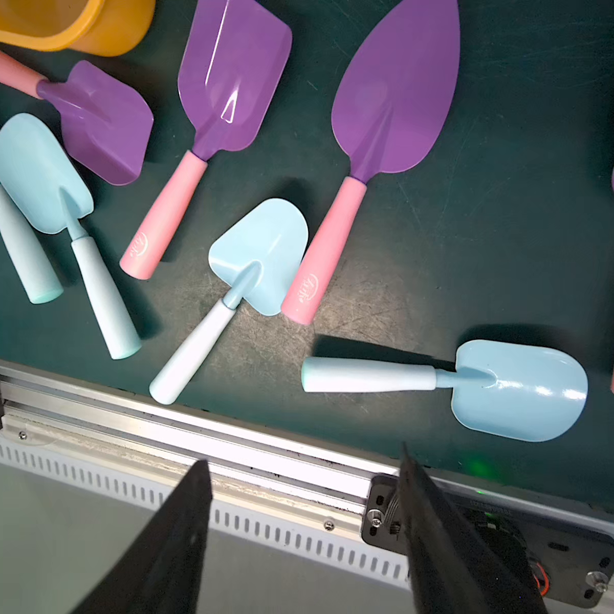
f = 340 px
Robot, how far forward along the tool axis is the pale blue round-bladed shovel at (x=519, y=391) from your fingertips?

I'd say 131 millimetres.

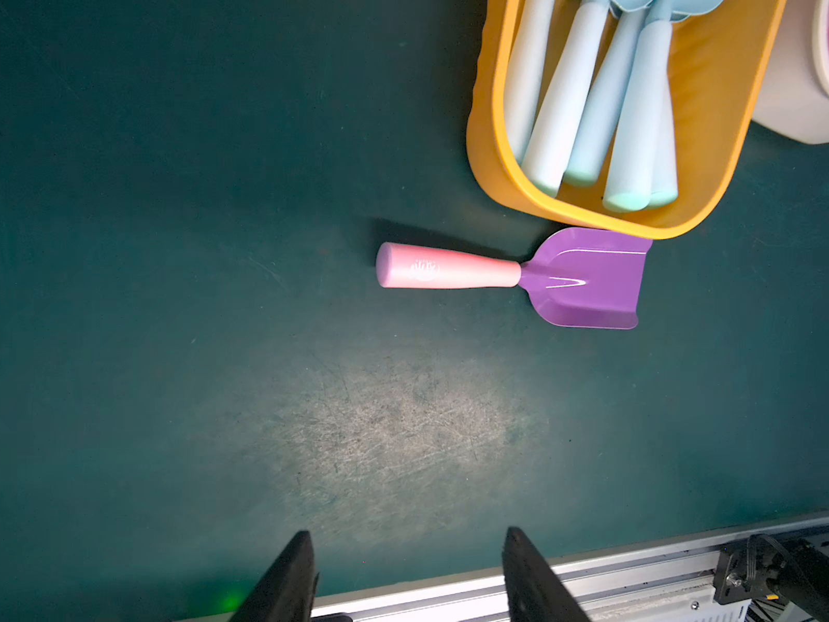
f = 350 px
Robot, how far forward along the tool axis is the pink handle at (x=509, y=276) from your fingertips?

I'd say 171 millimetres.

